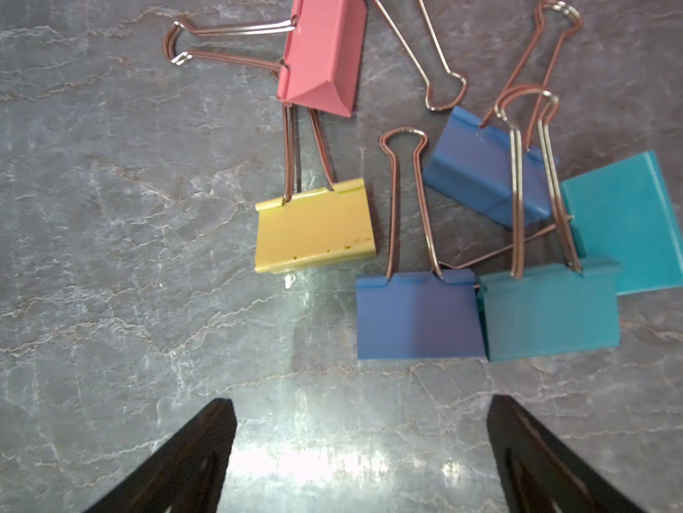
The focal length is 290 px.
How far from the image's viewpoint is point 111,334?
156 millimetres

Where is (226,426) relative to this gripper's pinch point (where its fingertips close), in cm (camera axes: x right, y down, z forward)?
(-4.3, 0.3, 0.2)

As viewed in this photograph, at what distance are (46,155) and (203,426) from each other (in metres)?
0.167

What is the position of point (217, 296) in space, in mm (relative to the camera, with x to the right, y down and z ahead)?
(-62, 18, 149)

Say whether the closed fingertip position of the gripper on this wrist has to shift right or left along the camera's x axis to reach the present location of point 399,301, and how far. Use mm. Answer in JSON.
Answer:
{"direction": "right", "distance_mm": 19}

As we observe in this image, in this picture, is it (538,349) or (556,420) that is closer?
(538,349)

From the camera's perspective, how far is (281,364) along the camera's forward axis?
0.477 feet

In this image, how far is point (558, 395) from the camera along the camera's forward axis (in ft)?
0.429

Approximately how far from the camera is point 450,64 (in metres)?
0.133

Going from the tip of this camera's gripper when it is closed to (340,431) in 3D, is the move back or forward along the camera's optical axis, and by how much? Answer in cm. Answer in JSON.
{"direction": "forward", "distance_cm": 4.7}

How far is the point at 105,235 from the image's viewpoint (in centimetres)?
15.5

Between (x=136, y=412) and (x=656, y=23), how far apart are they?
30.6cm

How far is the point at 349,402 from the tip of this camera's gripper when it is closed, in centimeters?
4.9

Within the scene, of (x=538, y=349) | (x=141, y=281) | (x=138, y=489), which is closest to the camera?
(x=138, y=489)

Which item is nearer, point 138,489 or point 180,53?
point 138,489

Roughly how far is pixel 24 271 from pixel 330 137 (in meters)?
0.174

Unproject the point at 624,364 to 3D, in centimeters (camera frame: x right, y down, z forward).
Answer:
(13.2, 4.7, 12.7)

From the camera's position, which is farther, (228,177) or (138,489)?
(228,177)

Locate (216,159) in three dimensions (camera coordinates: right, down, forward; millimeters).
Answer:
(-62, -46, 148)

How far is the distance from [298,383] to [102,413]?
0.104 meters

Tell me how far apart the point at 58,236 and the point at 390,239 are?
173 millimetres

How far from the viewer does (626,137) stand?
0.409ft

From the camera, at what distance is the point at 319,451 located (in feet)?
0.472

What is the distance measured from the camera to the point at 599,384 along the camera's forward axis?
0.421ft

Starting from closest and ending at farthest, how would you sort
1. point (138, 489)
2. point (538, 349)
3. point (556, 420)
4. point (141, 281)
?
point (138, 489) → point (538, 349) → point (556, 420) → point (141, 281)

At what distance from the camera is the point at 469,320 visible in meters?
0.117

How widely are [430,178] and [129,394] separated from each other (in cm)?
18.1
